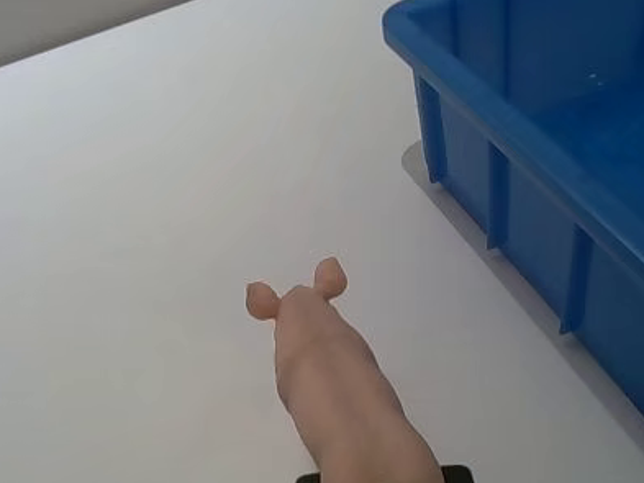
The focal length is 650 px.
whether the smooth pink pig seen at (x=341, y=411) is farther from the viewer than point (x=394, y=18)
no
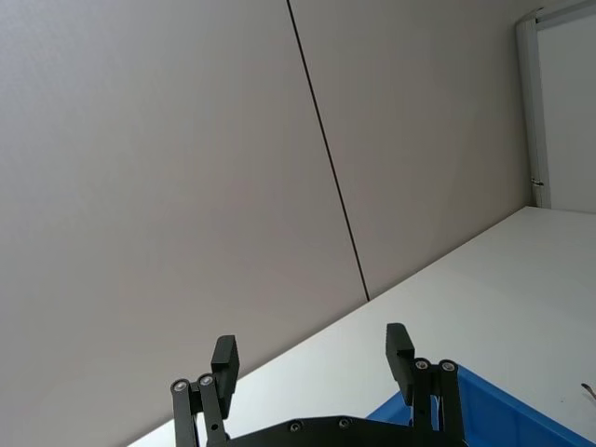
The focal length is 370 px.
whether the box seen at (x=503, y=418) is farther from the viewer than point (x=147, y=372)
no
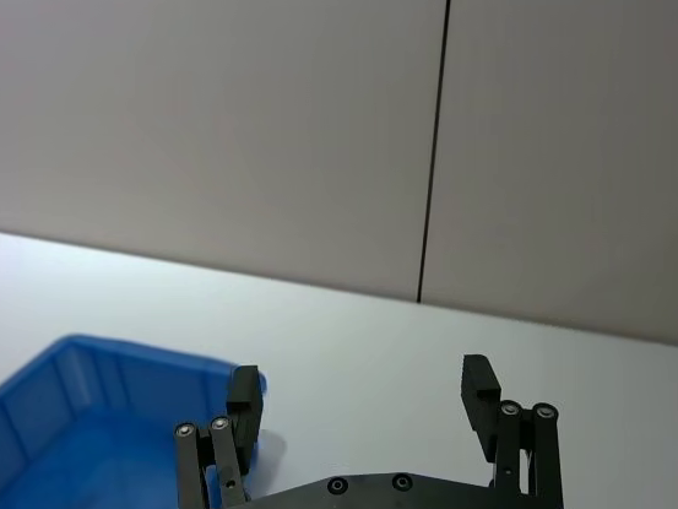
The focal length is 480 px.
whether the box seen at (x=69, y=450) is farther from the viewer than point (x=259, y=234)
no
